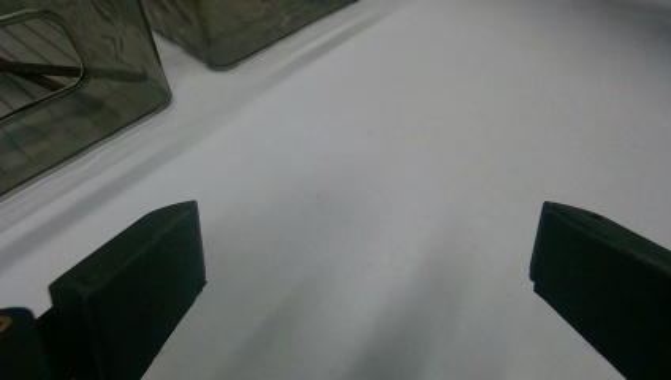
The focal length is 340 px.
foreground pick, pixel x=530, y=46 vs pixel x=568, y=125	pixel x=568, y=125
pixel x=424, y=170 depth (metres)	0.174
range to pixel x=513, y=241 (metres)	0.154
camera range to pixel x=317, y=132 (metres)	0.183
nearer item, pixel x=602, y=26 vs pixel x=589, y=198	pixel x=589, y=198
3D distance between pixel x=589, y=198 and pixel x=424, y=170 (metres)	0.084
